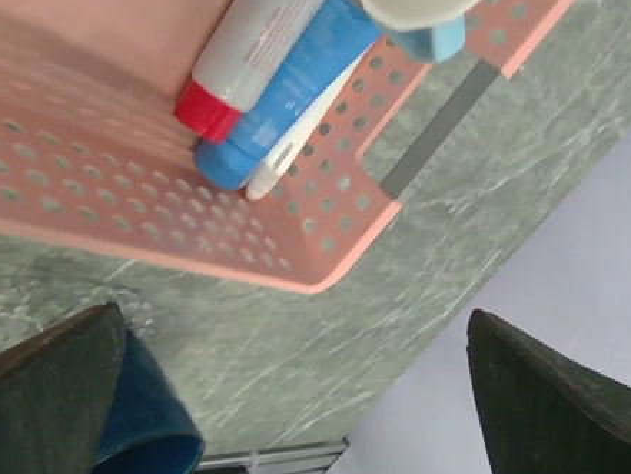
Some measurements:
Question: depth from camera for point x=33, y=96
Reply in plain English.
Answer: Point x=33, y=96 lies at roughly 0.253 m from the camera.

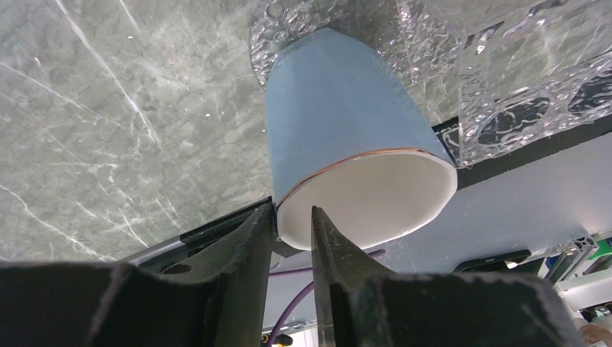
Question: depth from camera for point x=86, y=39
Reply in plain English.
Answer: Point x=86, y=39 lies at roughly 0.172 m from the camera.

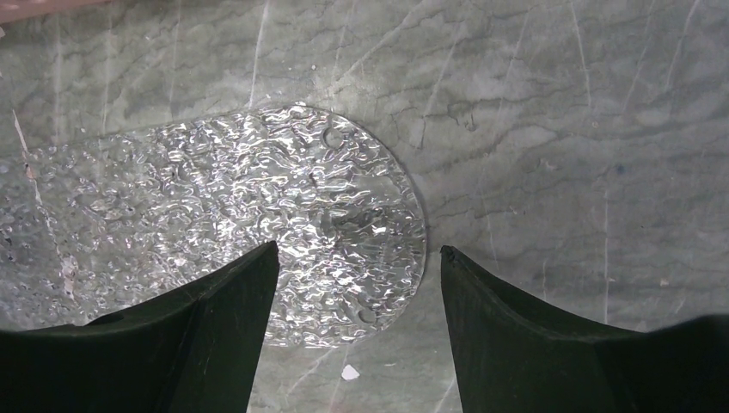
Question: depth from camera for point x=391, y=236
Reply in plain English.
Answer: Point x=391, y=236 lies at roughly 0.164 m from the camera.

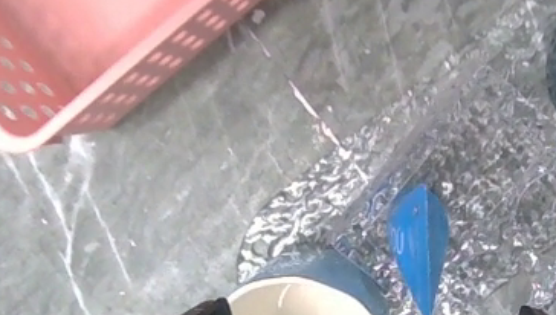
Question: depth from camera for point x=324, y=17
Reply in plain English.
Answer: Point x=324, y=17 lies at roughly 0.365 m from the camera.

